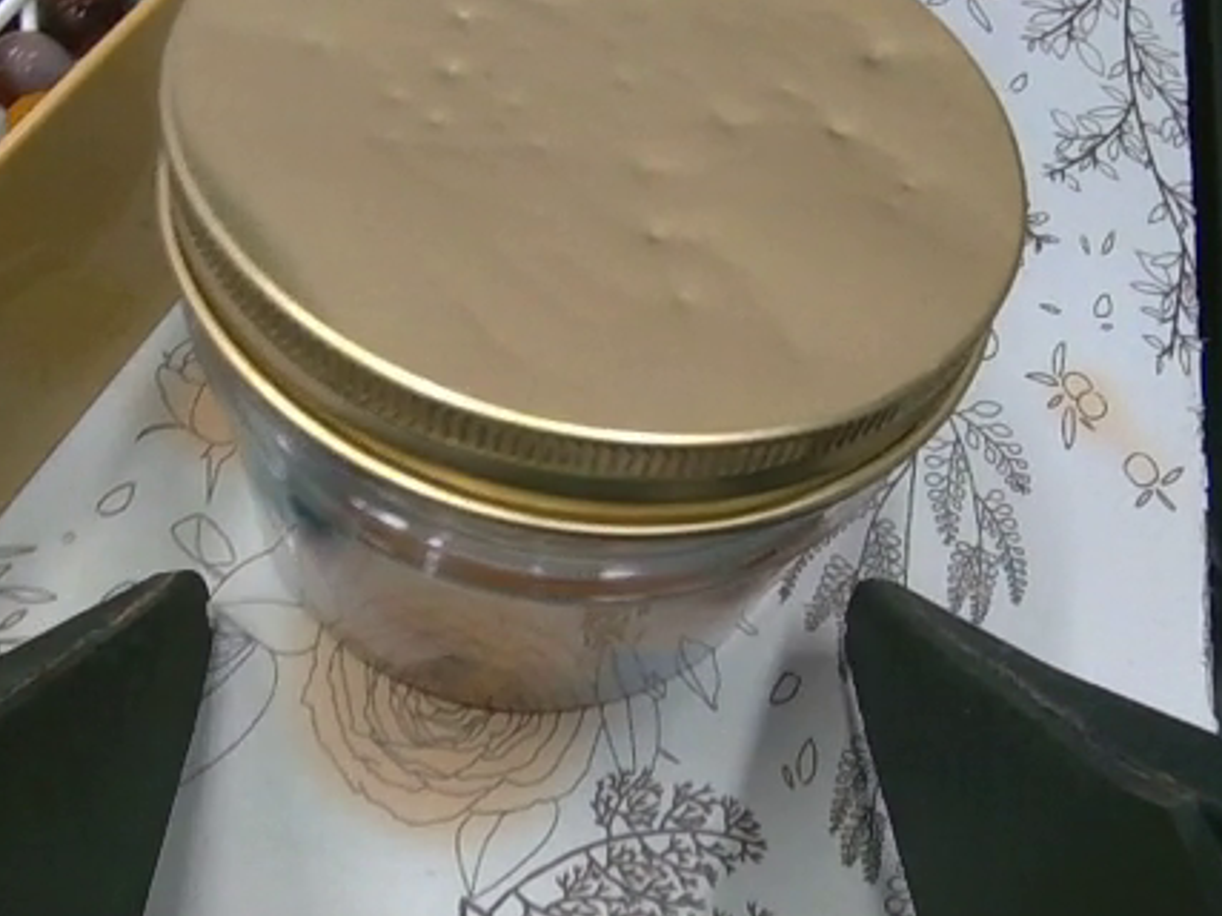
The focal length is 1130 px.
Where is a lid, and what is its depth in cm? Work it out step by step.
Location: (590, 184)
Opposite edges: (163, 113), (1020, 245)
Span in pixels = sqrt((1020 - 163)^2 + (245 - 113)^2) = 867 px
Real span: about 7.8 cm
Depth = focal length * real span / span in pixels = 1130 * 7.8 / 867 = 10.2 cm
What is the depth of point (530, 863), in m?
0.14
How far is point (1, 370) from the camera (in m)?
0.14
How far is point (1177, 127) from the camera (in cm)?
21.1
